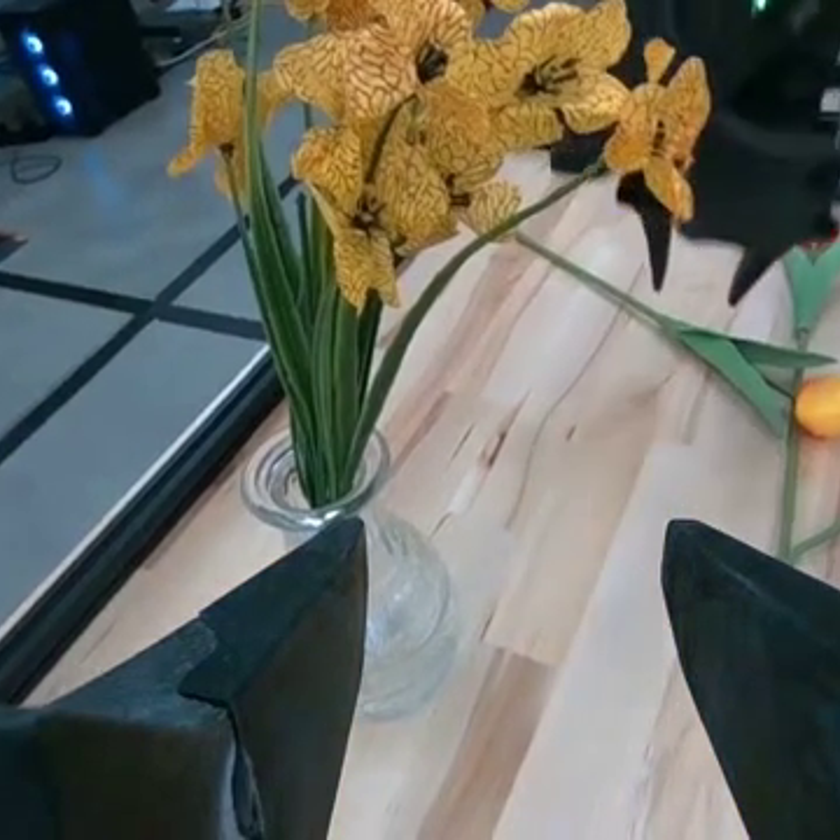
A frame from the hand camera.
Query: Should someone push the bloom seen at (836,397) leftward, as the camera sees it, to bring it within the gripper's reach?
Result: yes
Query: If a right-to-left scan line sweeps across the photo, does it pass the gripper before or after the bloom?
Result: after
